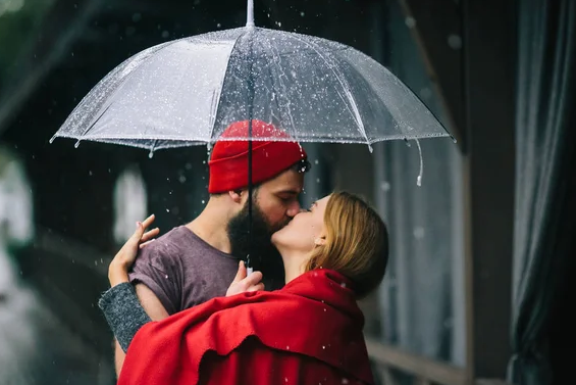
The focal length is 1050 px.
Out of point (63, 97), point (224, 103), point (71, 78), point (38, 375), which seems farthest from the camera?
point (63, 97)

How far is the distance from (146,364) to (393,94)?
118 cm

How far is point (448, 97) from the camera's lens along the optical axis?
5.48 meters

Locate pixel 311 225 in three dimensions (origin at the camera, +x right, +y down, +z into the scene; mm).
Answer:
(76, 105, 3375)

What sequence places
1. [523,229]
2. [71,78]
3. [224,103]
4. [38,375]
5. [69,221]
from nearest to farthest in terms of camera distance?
1. [224,103]
2. [523,229]
3. [38,375]
4. [71,78]
5. [69,221]

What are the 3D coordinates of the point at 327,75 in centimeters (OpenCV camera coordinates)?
(13, -37, 331)

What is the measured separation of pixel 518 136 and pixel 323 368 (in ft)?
8.83

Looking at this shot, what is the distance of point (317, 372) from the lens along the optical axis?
322 centimetres

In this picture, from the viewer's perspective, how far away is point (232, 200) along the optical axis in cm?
356

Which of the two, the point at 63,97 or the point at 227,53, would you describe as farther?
the point at 63,97

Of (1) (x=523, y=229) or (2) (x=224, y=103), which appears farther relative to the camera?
(1) (x=523, y=229)

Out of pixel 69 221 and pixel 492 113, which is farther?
pixel 69 221

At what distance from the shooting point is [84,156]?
79.1 ft

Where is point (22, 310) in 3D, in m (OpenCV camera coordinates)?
(-5.36, 2.39, 21.13)

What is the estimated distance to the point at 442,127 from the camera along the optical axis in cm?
356

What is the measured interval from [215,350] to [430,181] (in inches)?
162

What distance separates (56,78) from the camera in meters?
17.4

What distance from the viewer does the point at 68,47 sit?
13.7m

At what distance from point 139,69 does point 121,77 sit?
0.25 feet

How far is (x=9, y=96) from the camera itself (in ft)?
64.6

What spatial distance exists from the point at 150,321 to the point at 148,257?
0.25m

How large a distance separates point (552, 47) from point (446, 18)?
58 cm

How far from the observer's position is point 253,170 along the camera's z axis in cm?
350
